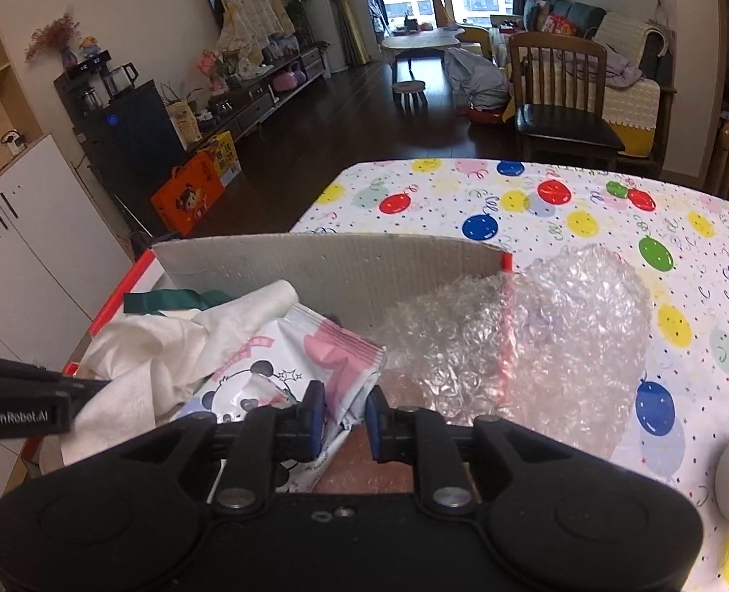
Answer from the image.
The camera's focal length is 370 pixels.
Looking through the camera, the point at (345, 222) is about 0.42 metres away.
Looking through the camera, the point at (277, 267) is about 0.26 metres away.
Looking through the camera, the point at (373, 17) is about 3.71 metres away.
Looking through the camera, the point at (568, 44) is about 1.09 metres away.
